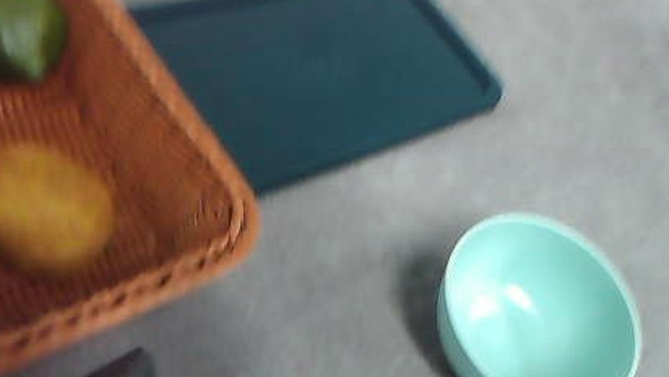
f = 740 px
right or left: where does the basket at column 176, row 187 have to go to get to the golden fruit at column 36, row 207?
left
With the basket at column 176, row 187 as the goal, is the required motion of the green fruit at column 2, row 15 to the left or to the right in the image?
right
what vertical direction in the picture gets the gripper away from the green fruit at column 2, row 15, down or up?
down
